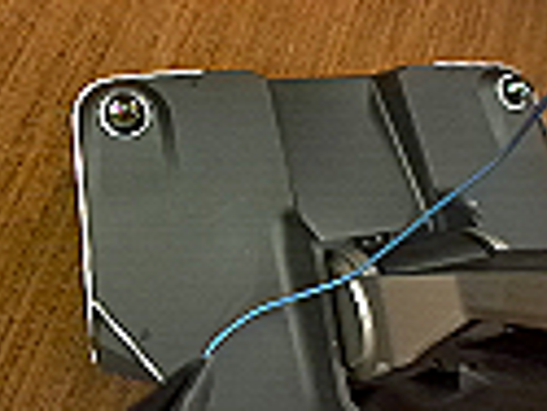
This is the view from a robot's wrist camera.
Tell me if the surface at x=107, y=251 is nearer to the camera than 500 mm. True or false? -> true
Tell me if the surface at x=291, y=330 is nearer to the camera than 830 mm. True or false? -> true
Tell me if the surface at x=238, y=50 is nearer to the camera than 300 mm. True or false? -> false
